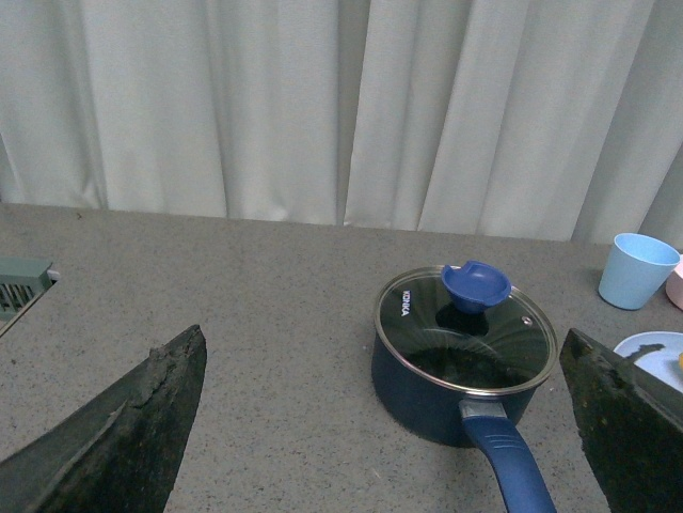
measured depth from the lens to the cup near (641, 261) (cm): 53.3
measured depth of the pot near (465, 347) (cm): 37.6
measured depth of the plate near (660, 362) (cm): 48.2
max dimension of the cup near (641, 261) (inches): 4.1
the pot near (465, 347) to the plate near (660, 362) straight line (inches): 10.9
